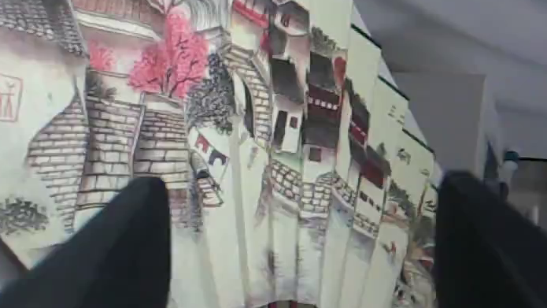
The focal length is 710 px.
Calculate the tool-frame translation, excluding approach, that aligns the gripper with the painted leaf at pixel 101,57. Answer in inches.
You'd move 2.8 in left and 0.8 in down.
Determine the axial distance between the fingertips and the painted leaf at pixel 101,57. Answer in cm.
14.2 cm forward.
